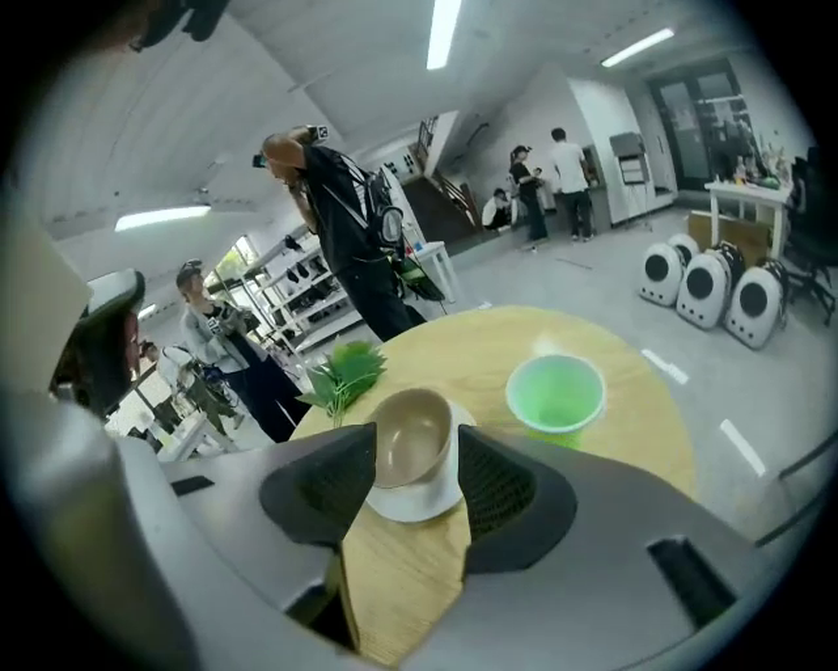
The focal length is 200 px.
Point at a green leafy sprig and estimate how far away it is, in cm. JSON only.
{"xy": [343, 370], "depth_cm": 34.1}
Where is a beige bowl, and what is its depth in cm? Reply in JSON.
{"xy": [413, 430], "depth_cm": 22.6}
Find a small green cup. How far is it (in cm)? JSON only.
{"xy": [555, 391], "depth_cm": 15.4}
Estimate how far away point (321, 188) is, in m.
0.699
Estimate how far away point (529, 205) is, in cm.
249.7
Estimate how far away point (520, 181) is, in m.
2.276
